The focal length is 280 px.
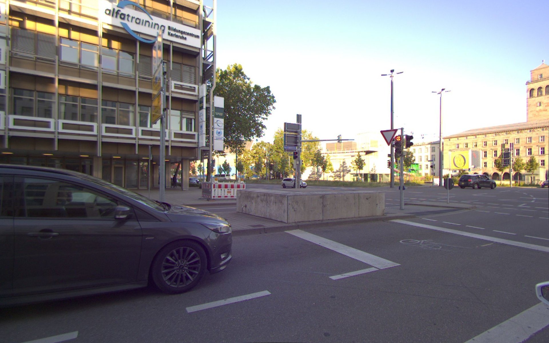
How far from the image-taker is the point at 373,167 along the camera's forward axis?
255 ft

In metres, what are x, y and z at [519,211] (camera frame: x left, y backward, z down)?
(-9.63, -11.17, 1.45)

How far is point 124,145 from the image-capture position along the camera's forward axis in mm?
22659

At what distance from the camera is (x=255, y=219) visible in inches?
316

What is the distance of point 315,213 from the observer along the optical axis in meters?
8.16

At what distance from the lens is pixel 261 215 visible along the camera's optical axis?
28.6ft

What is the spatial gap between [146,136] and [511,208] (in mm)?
24276

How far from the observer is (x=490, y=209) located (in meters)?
11.8

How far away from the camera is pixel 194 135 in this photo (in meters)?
24.7

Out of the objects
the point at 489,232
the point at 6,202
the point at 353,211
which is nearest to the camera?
the point at 6,202

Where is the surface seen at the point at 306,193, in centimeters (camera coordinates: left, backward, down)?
(-84, -798, 55)

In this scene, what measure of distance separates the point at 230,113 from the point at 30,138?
68.0 feet

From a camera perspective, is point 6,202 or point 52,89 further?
point 52,89

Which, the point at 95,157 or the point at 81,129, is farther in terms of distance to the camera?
the point at 95,157

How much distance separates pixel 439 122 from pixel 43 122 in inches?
1915

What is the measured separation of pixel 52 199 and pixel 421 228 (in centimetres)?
787

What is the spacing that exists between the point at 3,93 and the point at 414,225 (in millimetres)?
24180

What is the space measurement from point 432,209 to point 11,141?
2546cm

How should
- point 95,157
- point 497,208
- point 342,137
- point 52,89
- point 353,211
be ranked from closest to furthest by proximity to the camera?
point 353,211 < point 497,208 < point 52,89 < point 95,157 < point 342,137

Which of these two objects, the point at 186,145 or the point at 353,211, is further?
the point at 186,145

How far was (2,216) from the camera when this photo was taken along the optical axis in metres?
2.62

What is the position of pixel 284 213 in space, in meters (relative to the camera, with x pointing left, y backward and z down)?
(-0.20, -7.71, 1.04)

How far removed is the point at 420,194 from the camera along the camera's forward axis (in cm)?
2118
